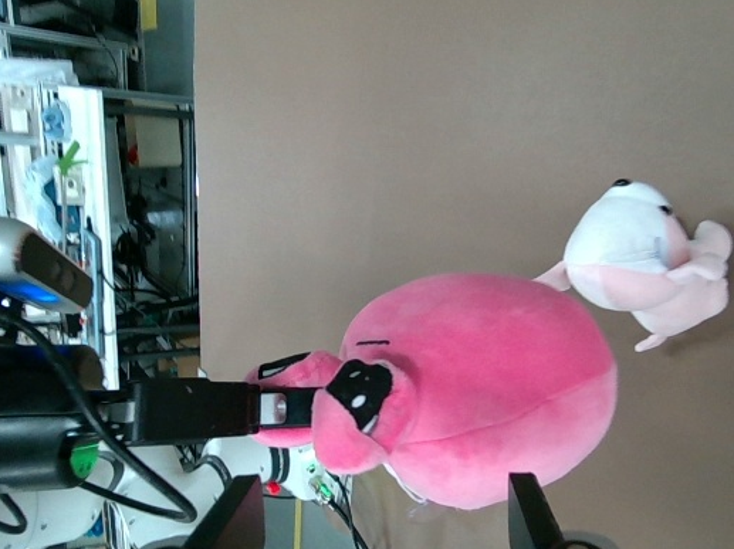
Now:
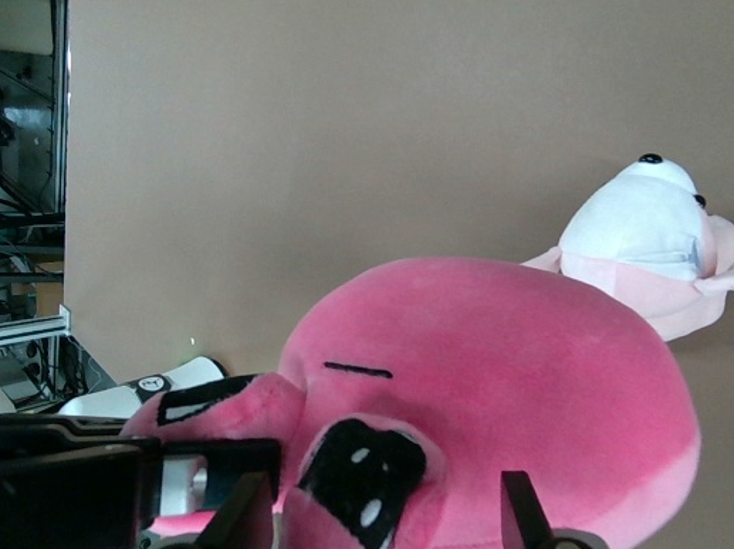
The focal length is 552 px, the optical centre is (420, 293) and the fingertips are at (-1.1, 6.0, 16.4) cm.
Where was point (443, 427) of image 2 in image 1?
[413, 367]
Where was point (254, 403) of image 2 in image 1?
[311, 365]
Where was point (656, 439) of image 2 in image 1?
[559, 371]
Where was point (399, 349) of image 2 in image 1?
[395, 327]
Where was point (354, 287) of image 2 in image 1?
[379, 298]
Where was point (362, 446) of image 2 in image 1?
[357, 370]
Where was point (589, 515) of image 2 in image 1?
[509, 419]
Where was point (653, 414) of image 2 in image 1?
[557, 356]
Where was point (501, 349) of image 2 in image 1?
[453, 321]
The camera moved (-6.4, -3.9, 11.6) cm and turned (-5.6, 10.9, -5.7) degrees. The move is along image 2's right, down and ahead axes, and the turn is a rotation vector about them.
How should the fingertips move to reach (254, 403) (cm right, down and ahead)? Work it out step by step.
Match in image 1: (311, 365)
Lens distortion: small
Corrected for the turn = (311, 365) rotated by (5.6, -10.9, 5.7) degrees = (193, 296)
Parallax in y = 296 - 403 = -107 px
Pixels from centre = 296 - 293 = 3 px
Depth = (focal length × move down - pixels from centre × move ahead) / parallax = (552 × (-3.9) - 3 × 11.6) / (-107) = (-2152.8 - 34.8) / (-107) = -2187.6 / (-107) = 20.4 cm
Right of the camera = (x - centre x) × depth / focal length = (254 - 420) × 20.4 / 552 = -6.1 cm
Down from the camera = (y - centre y) × depth / focal length = (403 - 293) × 20.4 / 552 = 4.1 cm
From the fingertips = (right, down, depth) - fingertips = (-6.1, 4.1, 20.4) - (-1.1, 6.0, 16.4) = (-5.0, -1.9, 4.0) cm
Would closing now pinch that exact spot? no
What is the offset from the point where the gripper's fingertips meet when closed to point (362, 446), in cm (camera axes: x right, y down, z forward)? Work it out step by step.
Match in image 1: (357, 370)
Lens distortion: small
Corrected for the turn = (357, 370) rotated by (5.6, -10.9, 5.7) degrees = (243, 305)
Parallax in y = 305 - 446 = -141 px
Pixels from centre = 305 - 293 = 12 px
Depth = (focal length × move down - pixels from centre × move ahead) / parallax = (552 × (-3.9) - 12 × 11.6) / (-141) = (-2152.8 - 139.2) / (-141) = -2292 / (-141) = 16.3 cm
Right of the camera = (x - centre x) × depth / focal length = (362 - 420) × 16.3 / 552 = -1.7 cm
Down from the camera = (y - centre y) × depth / focal length = (446 - 293) × 16.3 / 552 = 4.5 cm
From the fingertips = (right, down, depth) - fingertips = (-1.7, 4.5, 16.3) - (-1.1, 6.0, 16.4) = (-0.6, -1.5, -0.1) cm
Would closing now pinch that exact spot? maybe
